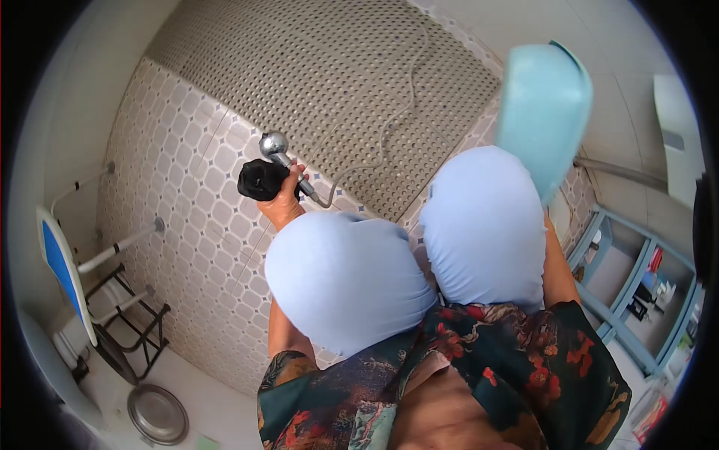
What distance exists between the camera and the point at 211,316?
73.1 cm

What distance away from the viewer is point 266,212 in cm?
35.9

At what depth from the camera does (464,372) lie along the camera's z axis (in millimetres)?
156

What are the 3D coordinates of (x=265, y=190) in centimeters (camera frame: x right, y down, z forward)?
(-13.7, -5.9, 31.5)

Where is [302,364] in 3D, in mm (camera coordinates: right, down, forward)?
(-82, 193, 285)

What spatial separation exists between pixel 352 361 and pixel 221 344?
901 millimetres

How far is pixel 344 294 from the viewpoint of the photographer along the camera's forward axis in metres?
0.172

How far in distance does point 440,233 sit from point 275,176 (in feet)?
0.791

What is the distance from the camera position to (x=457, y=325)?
24.1 cm

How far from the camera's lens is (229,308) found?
2.367 ft

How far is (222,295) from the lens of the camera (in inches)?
27.68

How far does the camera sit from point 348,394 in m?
0.179

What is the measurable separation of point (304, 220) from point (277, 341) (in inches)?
9.97

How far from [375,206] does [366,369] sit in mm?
481

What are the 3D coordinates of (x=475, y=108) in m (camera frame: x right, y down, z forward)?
(0.331, -0.345, 0.529)

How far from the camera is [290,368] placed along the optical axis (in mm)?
273
